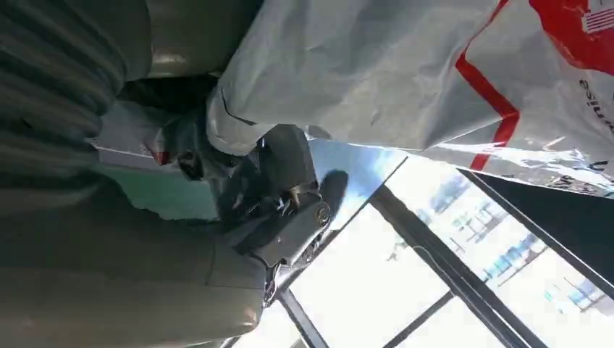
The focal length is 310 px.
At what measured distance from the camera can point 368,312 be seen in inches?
98.94

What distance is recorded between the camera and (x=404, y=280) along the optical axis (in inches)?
95.18

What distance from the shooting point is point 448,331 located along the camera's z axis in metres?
2.21

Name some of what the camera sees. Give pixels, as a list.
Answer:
- parcel (405, 72)
